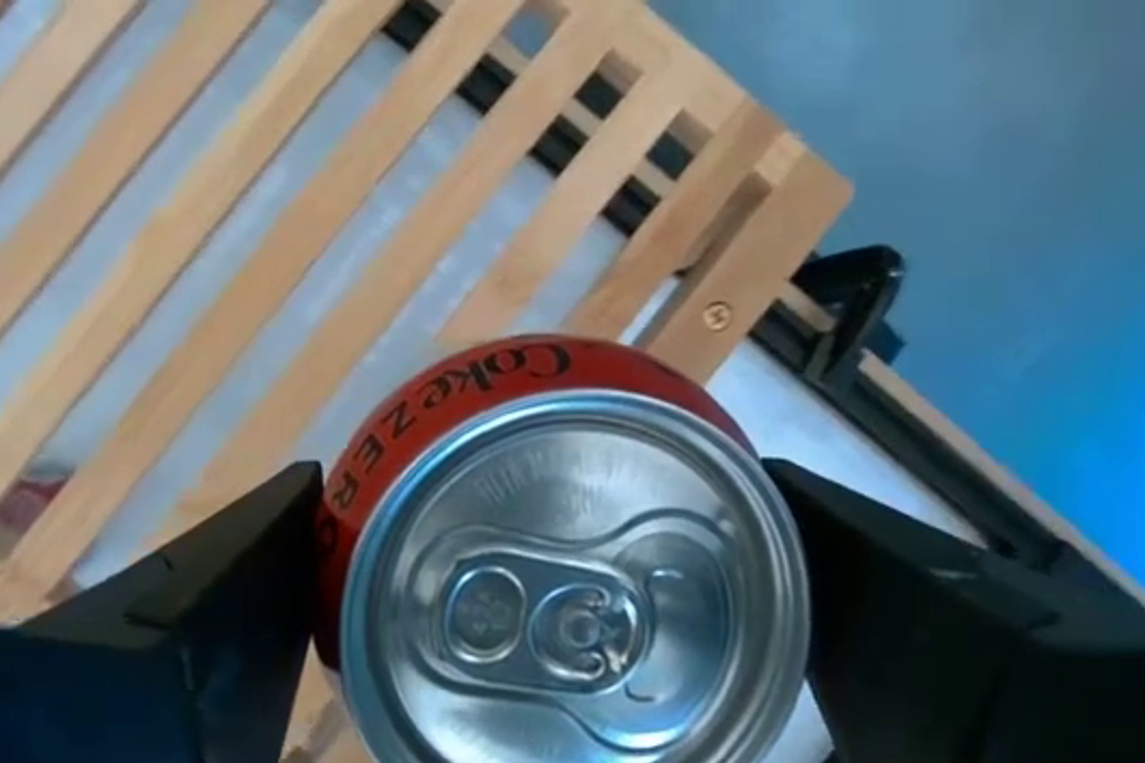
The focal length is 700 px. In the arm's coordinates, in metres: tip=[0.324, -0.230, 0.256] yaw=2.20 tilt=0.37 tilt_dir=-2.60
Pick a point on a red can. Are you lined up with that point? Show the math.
Red can: pixel (572, 604)
Going straight down, the gripper lands at: (550, 506)
Offset right in the image ≈ -0.002 m
Offset up in the image ≈ -0.007 m
Image right, in the arm's axes = (cos(yaw), sin(yaw)) = (cos(2.20), sin(2.20)) = (-0.589, 0.808)
Image up, in the arm's axes = (-sin(yaw), cos(yaw)) = (-0.808, -0.589)
Move = offset right × image right + offset up × image up = -0.002 × (-0.589, 0.808) + (-0.007) × (-0.808, -0.589) = (0.007, 0.003) m
Goal = tip + move = (0.324, -0.230) + (0.007, 0.003) = (0.331, -0.227) m
Length of the move = √(0.007² + 0.003²) = 0.008 m
Lined up (within 0.02 m)? 0.008 < 0.02, so yes
